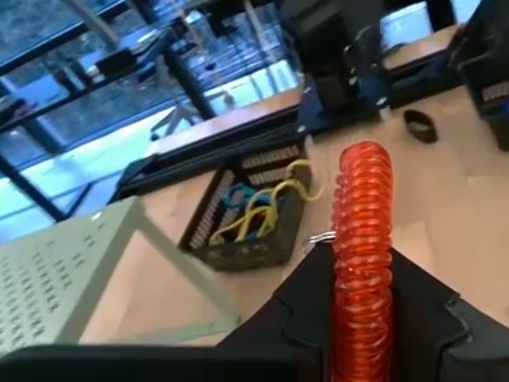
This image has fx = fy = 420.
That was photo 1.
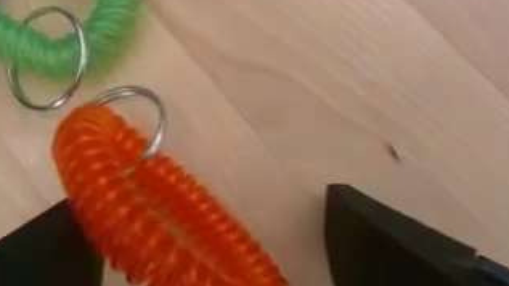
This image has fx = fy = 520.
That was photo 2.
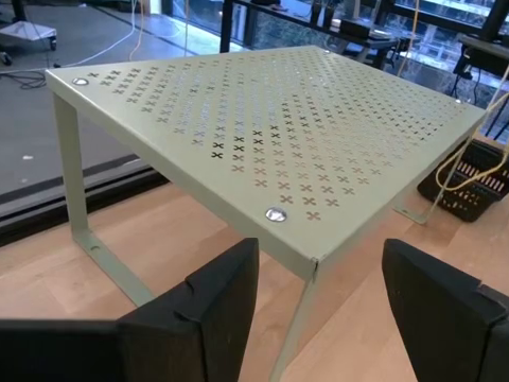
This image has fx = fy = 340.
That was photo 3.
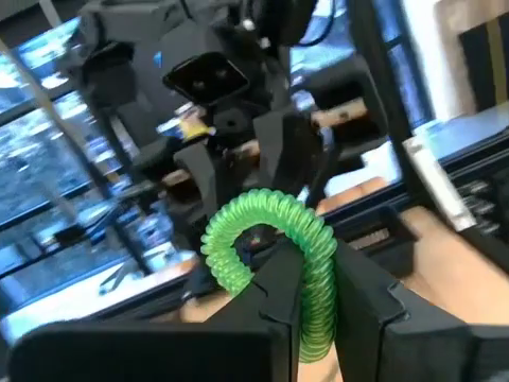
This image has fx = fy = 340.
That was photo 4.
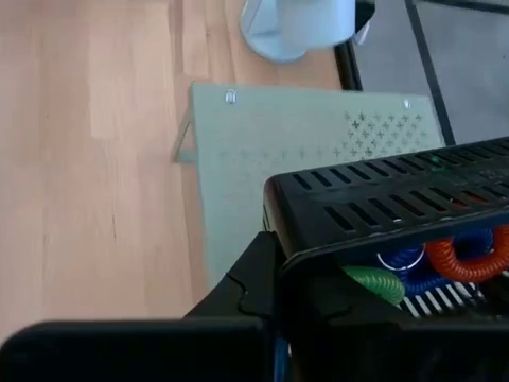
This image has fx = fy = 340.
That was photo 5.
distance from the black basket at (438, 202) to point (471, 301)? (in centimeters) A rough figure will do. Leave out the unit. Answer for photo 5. 10
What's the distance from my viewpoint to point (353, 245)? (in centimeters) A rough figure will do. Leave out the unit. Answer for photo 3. 15
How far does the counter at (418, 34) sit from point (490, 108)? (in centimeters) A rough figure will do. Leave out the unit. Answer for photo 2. 2
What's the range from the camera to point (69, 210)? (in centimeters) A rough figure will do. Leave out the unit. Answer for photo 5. 34
